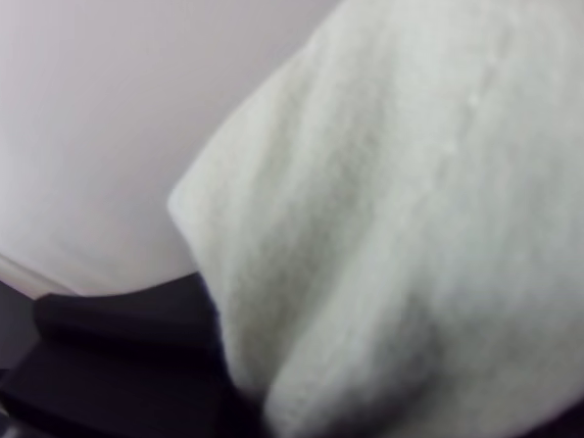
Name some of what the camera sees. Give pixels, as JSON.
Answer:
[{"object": "pale cloth", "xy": [487, 184]}]

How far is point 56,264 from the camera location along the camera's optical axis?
92.6 centimetres

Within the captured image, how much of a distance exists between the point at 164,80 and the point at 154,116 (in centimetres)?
6.1

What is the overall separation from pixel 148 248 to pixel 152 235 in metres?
0.067

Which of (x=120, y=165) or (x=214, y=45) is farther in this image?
(x=120, y=165)

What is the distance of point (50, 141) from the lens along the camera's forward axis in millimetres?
447

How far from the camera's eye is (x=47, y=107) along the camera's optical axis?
38.7 centimetres

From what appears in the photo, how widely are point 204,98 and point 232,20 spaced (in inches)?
4.10

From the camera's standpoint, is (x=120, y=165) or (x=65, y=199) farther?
(x=65, y=199)

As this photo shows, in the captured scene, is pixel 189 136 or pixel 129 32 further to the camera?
pixel 189 136

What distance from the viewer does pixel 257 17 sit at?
0.280m

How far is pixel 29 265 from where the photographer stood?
1.026m

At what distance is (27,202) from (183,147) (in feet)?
1.641

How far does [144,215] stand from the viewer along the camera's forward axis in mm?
594

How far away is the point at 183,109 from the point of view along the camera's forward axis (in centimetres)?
38.0

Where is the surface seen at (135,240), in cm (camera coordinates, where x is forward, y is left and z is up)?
(68.2, 32.5, -5.4)

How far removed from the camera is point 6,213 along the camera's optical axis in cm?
70.3

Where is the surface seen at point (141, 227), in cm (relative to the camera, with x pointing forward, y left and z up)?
(62.9, 28.6, -2.3)
